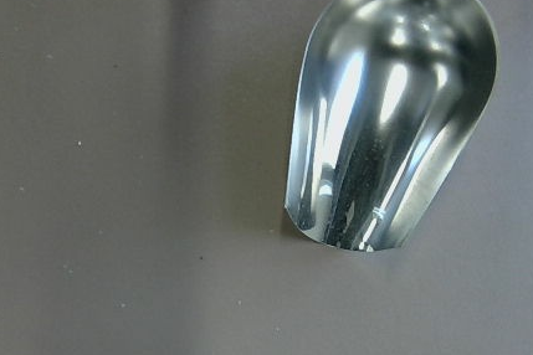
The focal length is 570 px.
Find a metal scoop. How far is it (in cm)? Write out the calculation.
Location: (394, 109)
Edges: (303, 64), (486, 103)
Size in pixels = √((486 - 303)² + (103 - 64)²) = 187 px
Real size ≈ 9.5 cm
Depth = focal length · real size / size in pixels = 570 · 9.5 / 187 = 29.0 cm
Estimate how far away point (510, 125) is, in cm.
32.8
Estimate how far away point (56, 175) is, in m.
0.332
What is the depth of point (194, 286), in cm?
33.0
